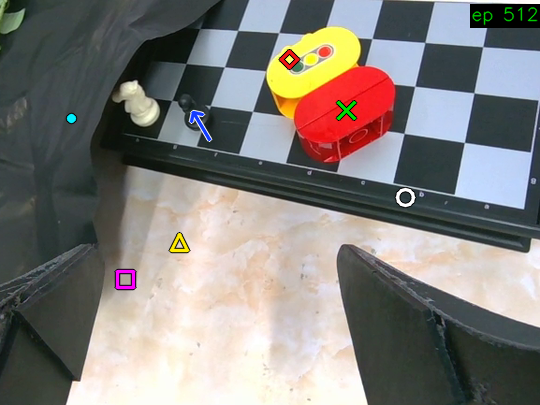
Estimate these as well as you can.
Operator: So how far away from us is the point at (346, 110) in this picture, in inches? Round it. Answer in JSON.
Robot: {"result_in": 10}
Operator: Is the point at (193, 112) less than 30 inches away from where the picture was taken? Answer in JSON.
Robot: {"result": true}
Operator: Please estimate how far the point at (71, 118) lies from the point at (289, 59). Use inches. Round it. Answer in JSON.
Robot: {"result_in": 7}
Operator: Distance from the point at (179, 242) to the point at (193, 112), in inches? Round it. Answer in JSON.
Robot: {"result_in": 4}
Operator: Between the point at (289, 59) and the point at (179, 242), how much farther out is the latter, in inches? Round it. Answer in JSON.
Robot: {"result_in": 2}
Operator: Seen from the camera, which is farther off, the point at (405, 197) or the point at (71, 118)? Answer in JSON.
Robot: {"result": "point at (71, 118)"}
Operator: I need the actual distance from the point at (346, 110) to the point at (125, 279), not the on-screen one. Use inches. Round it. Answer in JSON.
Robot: {"result_in": 9}
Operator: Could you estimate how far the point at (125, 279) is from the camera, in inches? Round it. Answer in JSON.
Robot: {"result_in": 13}
